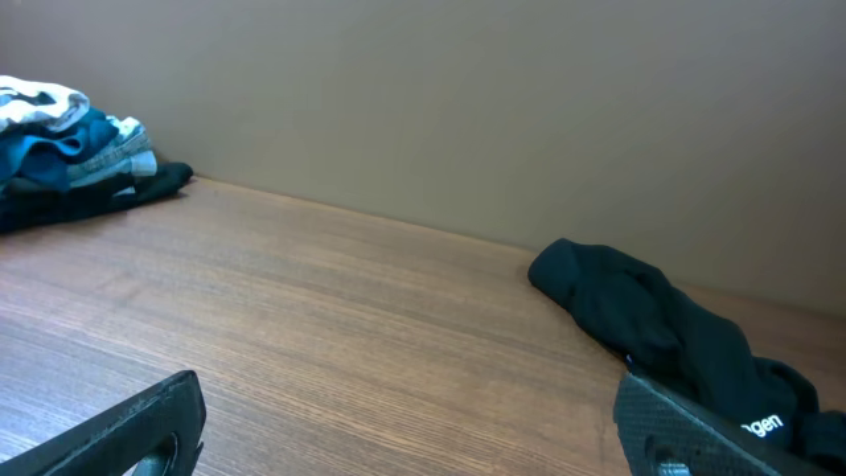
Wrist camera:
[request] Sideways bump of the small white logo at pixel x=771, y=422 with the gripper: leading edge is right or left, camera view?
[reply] right
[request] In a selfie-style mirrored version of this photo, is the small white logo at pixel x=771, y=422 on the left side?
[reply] yes
